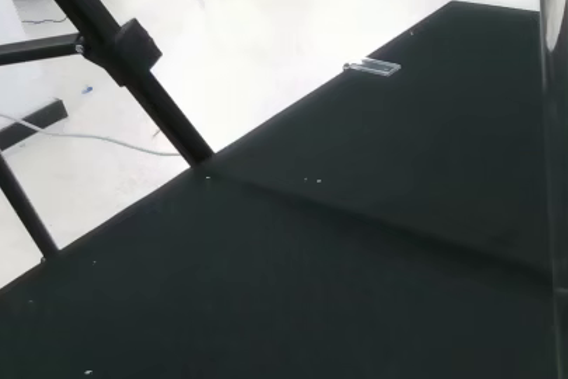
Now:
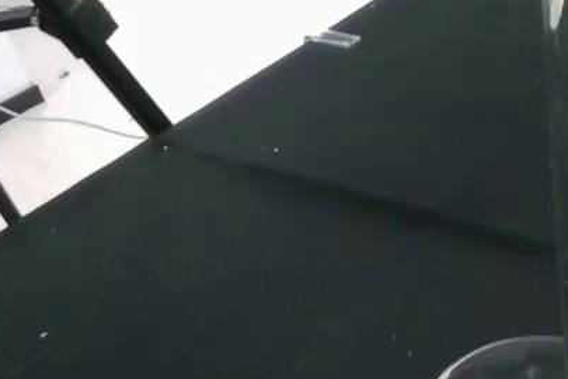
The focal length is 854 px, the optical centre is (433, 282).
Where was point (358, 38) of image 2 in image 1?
[398, 66]
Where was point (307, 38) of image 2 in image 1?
[347, 66]
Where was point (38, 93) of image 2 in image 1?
[62, 108]
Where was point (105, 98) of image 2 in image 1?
[129, 115]
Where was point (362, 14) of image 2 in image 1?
[401, 42]
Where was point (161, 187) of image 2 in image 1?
[204, 218]
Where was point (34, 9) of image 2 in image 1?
[78, 36]
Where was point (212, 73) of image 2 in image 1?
[235, 90]
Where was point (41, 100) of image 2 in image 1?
[64, 115]
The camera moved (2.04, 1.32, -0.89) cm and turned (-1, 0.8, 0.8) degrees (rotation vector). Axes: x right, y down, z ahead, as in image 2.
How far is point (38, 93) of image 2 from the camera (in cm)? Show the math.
Match in image 1: (62, 108)
Lens distortion: small
Corrected for the turn = (62, 108) rotated by (1, -0.8, -0.8) degrees = (44, 97)
Disparity in x = 44 - 38 = 6 px, too small to triangulate
Depth ≈ 237.7 cm
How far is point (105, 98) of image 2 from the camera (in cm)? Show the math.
Match in image 1: (129, 115)
Lens distortion: small
Corrected for the turn = (129, 115) rotated by (1, -0.8, -0.8) degrees = (112, 103)
Disparity in x = 112 - 105 = 7 px, too small to triangulate
Depth ≈ 233.3 cm
